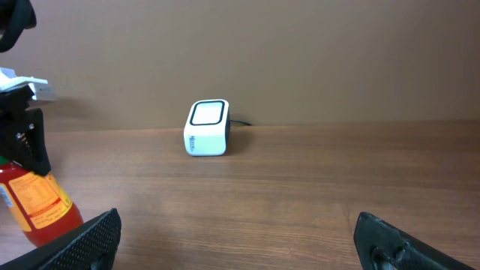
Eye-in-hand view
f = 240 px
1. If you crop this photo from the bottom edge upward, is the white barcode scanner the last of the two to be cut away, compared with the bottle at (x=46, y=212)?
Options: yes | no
yes
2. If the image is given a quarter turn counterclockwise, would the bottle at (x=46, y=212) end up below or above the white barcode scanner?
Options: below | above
below
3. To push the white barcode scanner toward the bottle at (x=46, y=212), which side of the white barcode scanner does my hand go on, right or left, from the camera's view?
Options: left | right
right
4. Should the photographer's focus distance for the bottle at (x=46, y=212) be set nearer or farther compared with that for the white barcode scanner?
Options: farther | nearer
nearer
